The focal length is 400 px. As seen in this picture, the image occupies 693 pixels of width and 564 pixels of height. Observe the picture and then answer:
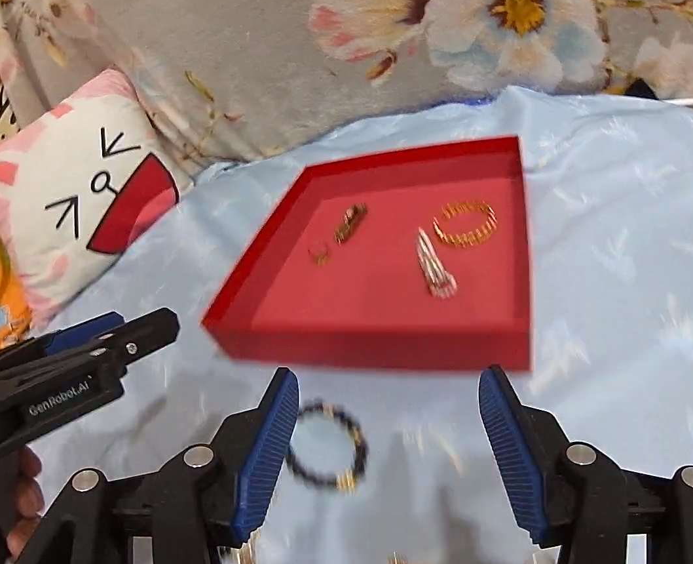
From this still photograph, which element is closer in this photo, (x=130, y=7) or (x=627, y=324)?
(x=627, y=324)

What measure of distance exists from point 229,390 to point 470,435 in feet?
0.624

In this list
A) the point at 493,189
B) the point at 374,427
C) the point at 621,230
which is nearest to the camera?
the point at 374,427

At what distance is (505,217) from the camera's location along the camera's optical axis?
34.6 centimetres

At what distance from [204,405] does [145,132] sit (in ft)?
1.746

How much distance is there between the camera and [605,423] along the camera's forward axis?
18.6 cm

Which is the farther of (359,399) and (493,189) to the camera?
(493,189)

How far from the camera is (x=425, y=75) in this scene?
484mm

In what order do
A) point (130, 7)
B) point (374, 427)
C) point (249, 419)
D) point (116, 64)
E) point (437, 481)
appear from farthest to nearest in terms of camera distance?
point (116, 64) > point (130, 7) > point (374, 427) > point (437, 481) > point (249, 419)

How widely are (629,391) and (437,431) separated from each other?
0.120m

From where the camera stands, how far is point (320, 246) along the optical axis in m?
0.413

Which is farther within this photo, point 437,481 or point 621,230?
point 621,230

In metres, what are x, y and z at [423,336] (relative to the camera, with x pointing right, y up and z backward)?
(0.044, -0.032, -0.230)

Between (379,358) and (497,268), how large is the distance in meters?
0.123

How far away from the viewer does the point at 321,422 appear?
0.260m

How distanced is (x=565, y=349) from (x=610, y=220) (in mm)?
138

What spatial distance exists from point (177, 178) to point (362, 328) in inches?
21.38

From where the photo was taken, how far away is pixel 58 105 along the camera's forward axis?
55.6cm

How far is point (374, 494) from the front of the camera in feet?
0.689

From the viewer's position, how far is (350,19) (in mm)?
437

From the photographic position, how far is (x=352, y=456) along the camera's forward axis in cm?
23.3

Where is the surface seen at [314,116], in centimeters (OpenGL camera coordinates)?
(-5.3, 25.0, -58.2)

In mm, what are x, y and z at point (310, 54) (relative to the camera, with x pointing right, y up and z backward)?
(-56, 309, -494)
